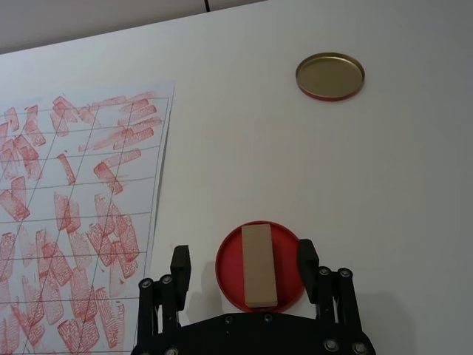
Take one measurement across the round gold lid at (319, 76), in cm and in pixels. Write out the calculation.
Physical size ≈ 6.6 cm
Endpoints: (295, 76), (364, 76)
Size in pixels = 364 − 295 = 69 px
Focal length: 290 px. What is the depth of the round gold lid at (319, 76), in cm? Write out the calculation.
Distance from the camera = focal length × physical size / size in pixels = 290 × 6.6 / 69 = 27.7 cm
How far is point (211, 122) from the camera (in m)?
0.28
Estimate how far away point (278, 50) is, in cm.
32.3
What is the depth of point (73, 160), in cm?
27.7
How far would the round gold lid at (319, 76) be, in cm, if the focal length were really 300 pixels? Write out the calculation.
Distance from the camera = focal length × physical size / size in pixels = 300 × 6.6 / 69 = 28.7 cm
